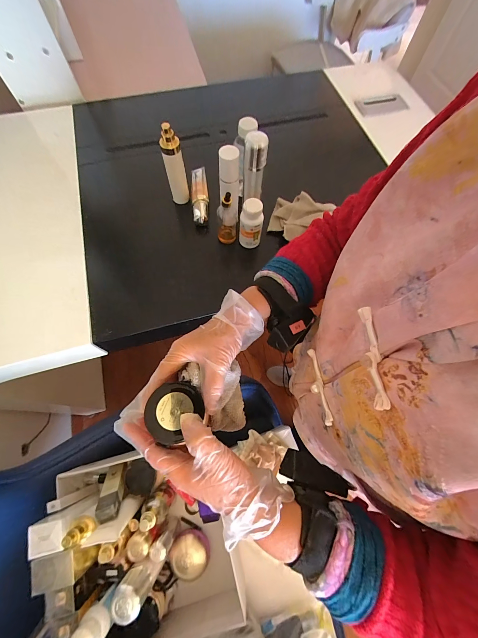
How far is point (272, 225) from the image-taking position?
26.40 inches

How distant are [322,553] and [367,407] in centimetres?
13.3

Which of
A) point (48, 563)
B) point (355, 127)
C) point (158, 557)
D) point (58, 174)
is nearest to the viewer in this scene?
point (48, 563)

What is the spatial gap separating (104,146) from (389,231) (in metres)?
0.839

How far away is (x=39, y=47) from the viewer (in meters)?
0.671

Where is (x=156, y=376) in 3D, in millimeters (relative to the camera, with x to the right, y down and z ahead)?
(-87, 61, 278)

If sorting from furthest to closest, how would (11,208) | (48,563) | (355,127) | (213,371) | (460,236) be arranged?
(355,127) > (11,208) > (48,563) > (213,371) > (460,236)

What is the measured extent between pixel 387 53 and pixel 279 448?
221.9 cm

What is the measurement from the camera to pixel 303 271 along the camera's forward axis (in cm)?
33.7

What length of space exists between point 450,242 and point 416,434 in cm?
13.3

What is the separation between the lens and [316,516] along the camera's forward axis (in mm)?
237

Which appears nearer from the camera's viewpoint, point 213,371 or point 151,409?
point 151,409

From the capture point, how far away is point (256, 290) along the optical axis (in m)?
0.328

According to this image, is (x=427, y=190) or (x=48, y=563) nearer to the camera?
(x=427, y=190)

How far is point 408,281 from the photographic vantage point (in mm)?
207

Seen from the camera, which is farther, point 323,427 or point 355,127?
point 355,127

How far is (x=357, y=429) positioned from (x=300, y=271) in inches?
7.52

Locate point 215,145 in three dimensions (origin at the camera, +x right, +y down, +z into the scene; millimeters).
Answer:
(-72, -539, 815)

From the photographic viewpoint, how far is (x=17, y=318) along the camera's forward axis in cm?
56.1

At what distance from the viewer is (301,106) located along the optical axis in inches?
35.05

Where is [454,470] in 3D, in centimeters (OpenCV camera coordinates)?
(12.3, 8.7, 15.0)

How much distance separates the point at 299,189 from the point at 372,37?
0.995 m

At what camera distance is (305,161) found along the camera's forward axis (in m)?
1.047
